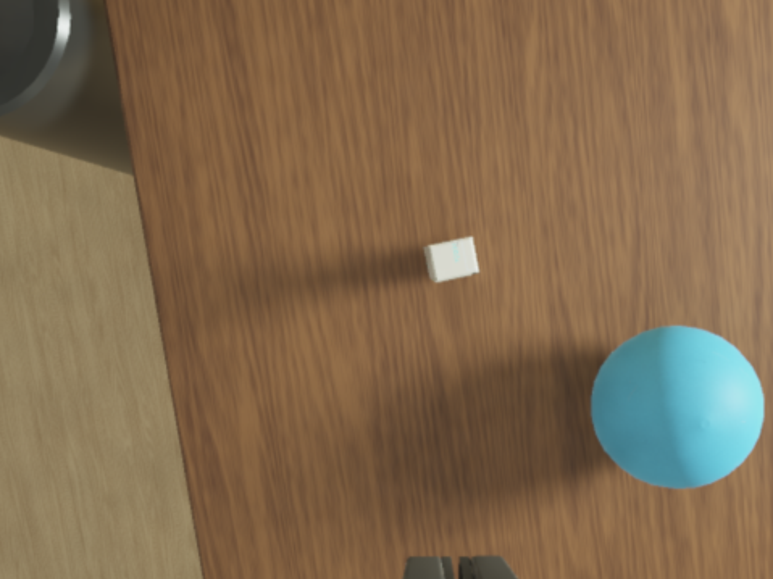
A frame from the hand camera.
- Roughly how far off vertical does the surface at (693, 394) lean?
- 68°
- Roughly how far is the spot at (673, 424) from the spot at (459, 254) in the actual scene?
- 10.3cm
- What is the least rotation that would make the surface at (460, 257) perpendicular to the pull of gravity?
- 0°
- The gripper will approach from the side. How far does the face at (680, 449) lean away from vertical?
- 67°
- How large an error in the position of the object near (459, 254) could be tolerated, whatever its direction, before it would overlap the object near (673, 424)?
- 6.7cm
